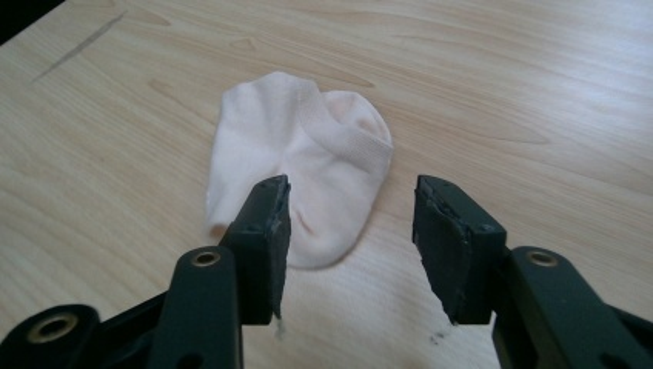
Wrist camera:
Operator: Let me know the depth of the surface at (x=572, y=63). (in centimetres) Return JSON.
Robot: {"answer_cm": 19.1}
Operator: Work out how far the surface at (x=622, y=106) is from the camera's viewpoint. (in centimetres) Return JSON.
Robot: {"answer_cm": 17.2}
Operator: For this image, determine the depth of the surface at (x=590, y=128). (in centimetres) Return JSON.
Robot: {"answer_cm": 16.9}
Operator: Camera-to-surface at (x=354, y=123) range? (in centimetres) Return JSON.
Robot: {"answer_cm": 18.0}
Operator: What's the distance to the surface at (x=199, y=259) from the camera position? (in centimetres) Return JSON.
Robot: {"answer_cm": 7.0}
